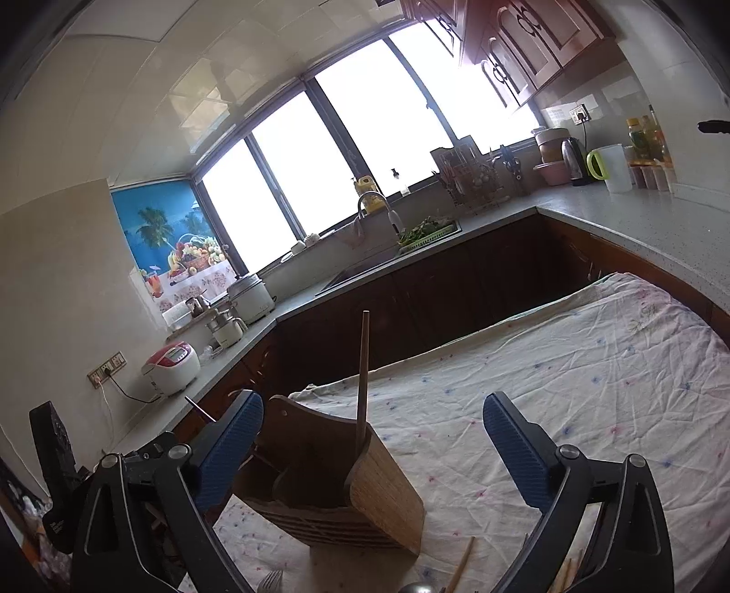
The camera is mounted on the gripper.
- the spot at [459, 117] depth estimate: 1.44m
- distant one of the spot at [427, 278], the spot at [176, 320]: the spot at [176, 320]
- closer one (the spot at [372, 185], the spot at [458, 189]): the spot at [458, 189]
- distance between the spot at [458, 189] and the spot at [459, 117]: 0.64m
- Euclidean the spot at [427, 278]–the spot at [372, 185]: 0.82m
